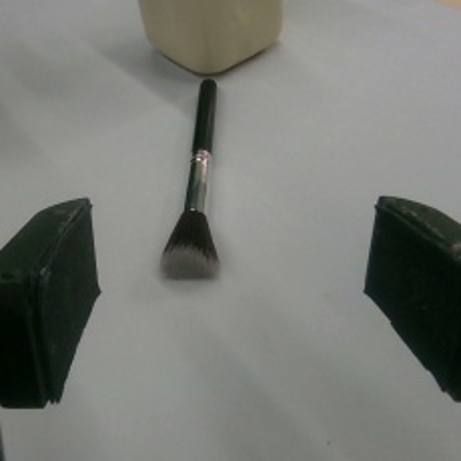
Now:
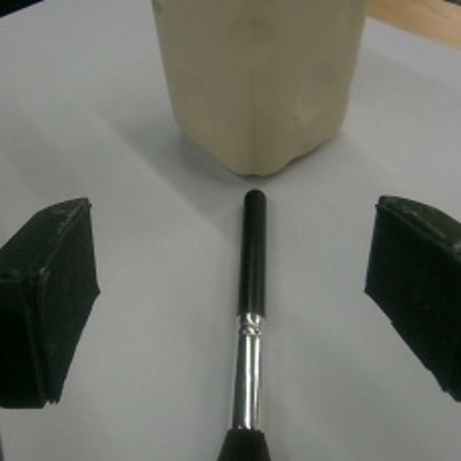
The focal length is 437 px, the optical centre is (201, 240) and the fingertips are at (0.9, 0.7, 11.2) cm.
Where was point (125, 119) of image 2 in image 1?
[107, 42]
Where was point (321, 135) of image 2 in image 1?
[261, 41]
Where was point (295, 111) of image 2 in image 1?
[235, 10]
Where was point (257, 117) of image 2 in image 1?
[205, 15]
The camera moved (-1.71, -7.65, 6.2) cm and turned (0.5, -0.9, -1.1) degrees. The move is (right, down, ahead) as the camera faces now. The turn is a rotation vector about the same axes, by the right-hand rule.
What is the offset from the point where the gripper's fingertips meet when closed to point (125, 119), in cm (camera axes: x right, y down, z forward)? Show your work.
In image 1: (107, 42)
Lens distortion: small
Corrected for the turn = (107, 42) rotated by (-0.5, 0.9, 1.1) degrees = (118, 46)
Parallax in y = 46 - 119 = -73 px
Pixels from centre = 46 - 240 = -194 px
Depth = (focal length * move down - pixels from centre * move ahead) / parallax = (437 * (-7.65) - (-194) * 6.2) / (-73) = (-3343.05 - (-1202.8)) / (-73) = -2140.25 / (-73) = 29.3 cm
Right of the camera = (x - centre x) * depth / focal length = (125 - 201) * 29.3 / 437 = -5.1 cm
Down from the camera = (y - centre y) * depth / focal length = (119 - 240) * 29.3 / 437 = -8.1 cm
From the fingertips = (right, down, depth) - fingertips = (-5.1, -8.1, 29.3) - (0.9, 0.7, 11.2) = (-6.0, -8.8, 18.1) cm
Is that point where the fingertips would close? no
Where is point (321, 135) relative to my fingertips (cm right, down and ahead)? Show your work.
In image 1: (261, 41)
Lens distortion: small
Corrected for the turn = (261, 41) rotated by (-0.5, 0.9, 1.1) degrees = (272, 46)
Parallax in y = 46 - 135 = -89 px
Pixels from centre = 46 - 240 = -194 px
Depth = (focal length * move down - pixels from centre * move ahead) / parallax = (437 * (-7.65) - (-194) * 6.2) / (-89) = (-3343.05 - (-1202.8)) / (-89) = -2140.25 / (-89) = 24.0 cm
Right of the camera = (x - centre x) * depth / focal length = (321 - 201) * 24.0 / 437 = 6.6 cm
Down from the camera = (y - centre y) * depth / focal length = (135 - 240) * 24.0 / 437 = -5.8 cm
From the fingertips = (right, down, depth) - fingertips = (6.6, -5.8, 24.0) - (0.9, 0.7, 11.2) = (5.7, -6.5, 12.8) cm
Is that point where the fingertips would close? no
